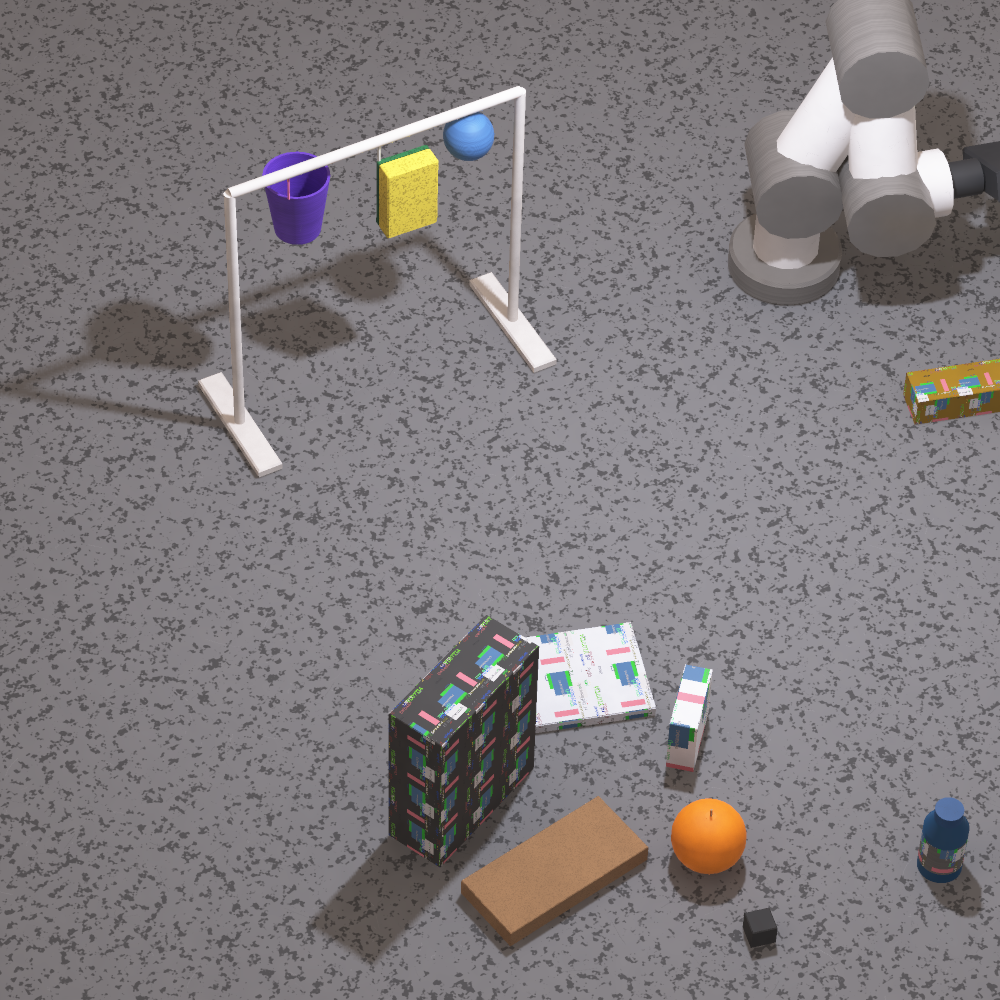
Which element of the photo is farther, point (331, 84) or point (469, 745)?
point (331, 84)

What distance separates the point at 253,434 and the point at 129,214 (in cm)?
40.1

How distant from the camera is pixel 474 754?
3.865 metres

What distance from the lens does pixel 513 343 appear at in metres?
4.428

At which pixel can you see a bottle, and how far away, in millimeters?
(943, 841), 3887 millimeters

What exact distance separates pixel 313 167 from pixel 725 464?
0.605 meters

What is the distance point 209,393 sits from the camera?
14.290 ft

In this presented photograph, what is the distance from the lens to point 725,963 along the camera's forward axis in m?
3.868

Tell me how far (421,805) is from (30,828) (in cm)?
42.0

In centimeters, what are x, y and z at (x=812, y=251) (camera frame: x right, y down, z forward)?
(36.9, -29.4, 447.0)

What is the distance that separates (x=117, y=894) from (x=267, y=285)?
2.913ft

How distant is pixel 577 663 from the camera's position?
410.5 centimetres

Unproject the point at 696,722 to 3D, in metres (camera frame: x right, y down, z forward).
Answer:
(0.206, 0.234, 3.976)

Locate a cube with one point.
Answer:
[760, 927]

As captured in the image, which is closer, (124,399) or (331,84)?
(124,399)

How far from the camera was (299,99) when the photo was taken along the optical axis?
470.0cm

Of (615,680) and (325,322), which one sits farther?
(325,322)

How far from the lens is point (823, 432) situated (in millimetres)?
4352

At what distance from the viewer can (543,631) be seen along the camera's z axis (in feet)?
13.615
